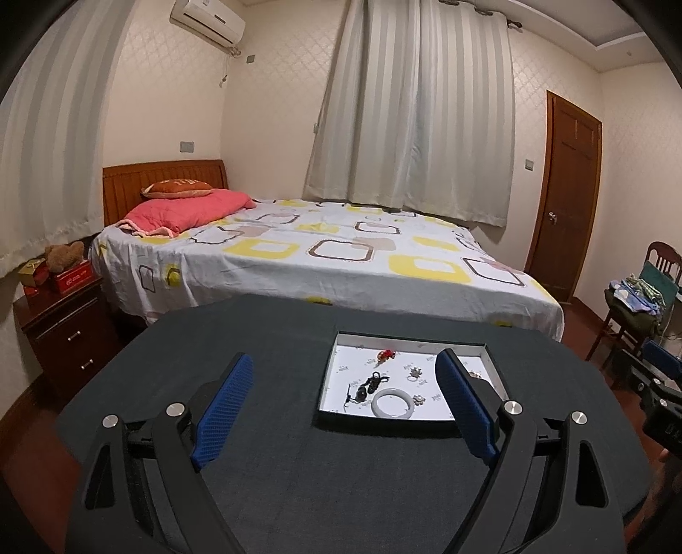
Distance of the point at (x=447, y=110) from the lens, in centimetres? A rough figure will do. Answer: 158
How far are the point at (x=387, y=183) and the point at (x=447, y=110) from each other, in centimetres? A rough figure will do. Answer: 81
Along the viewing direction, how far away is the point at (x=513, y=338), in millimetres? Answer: 613
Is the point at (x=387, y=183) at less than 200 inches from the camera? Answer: Yep
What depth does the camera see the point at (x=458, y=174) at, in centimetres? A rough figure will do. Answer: 178
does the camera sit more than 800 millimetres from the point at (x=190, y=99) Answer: Yep
